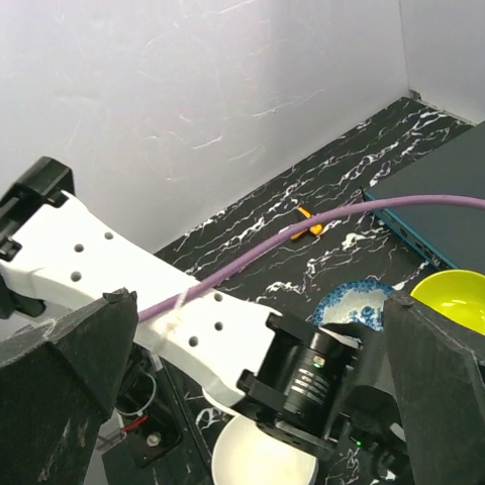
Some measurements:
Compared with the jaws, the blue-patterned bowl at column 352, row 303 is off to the right.
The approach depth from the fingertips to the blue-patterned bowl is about 0.222 m.
